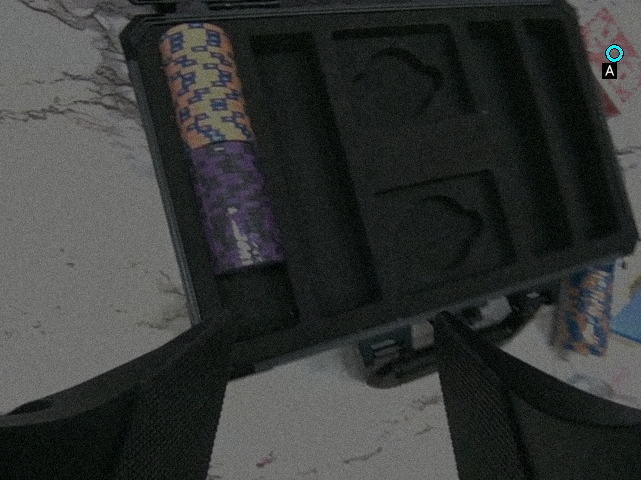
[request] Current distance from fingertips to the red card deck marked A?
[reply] Looks like 42.3 cm.
